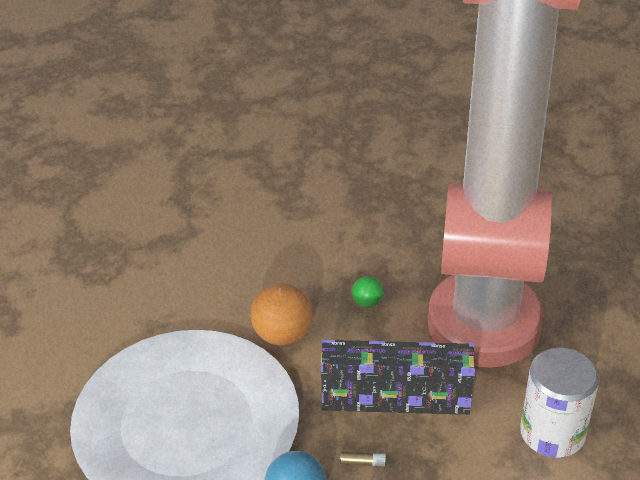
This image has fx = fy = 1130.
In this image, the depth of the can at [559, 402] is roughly 1.2m.
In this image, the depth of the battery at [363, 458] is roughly 1.3m.
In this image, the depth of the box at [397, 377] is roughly 1.3m.
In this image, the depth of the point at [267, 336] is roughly 1.4m.
